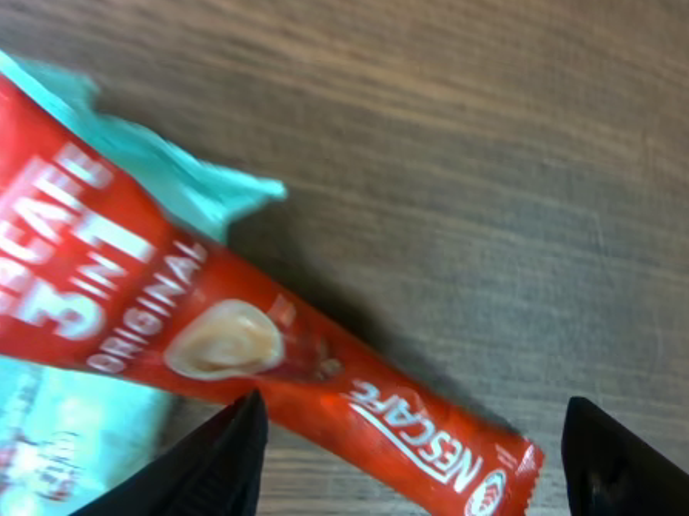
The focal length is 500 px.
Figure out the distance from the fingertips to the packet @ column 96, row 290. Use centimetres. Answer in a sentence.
The straight-line distance between the gripper tips and the packet @ column 96, row 290 is 5.8 centimeters.
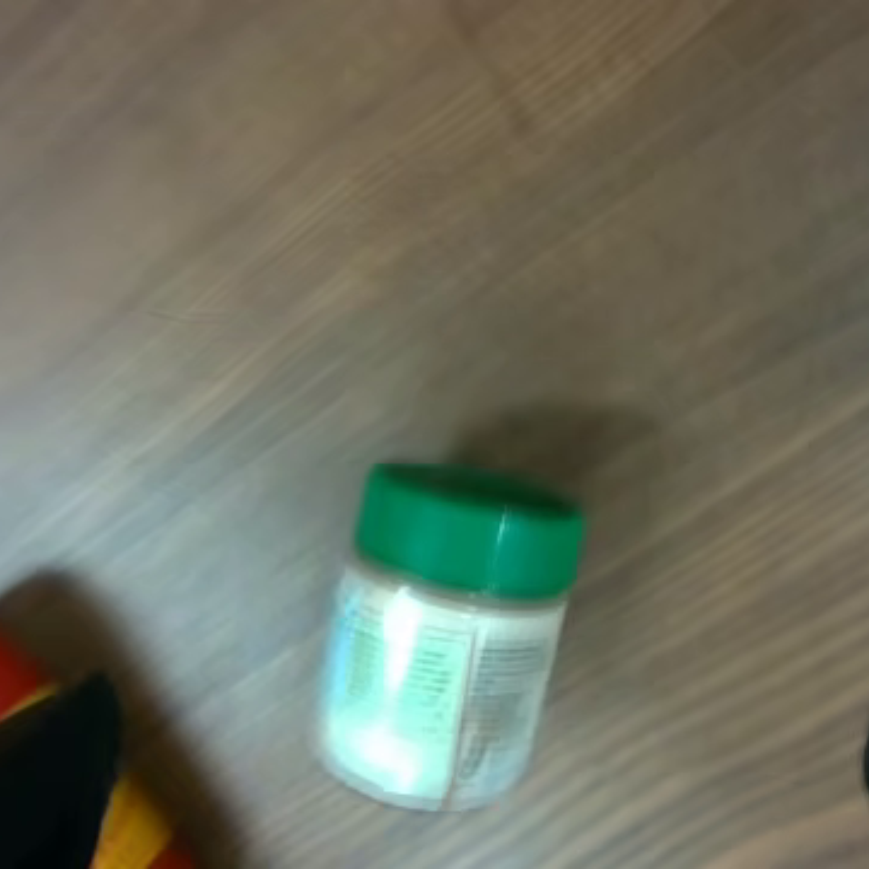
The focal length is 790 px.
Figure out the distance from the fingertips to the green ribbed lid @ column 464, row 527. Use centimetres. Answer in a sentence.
The straight-line distance between the gripper tips and the green ribbed lid @ column 464, row 527 is 11.0 centimeters.
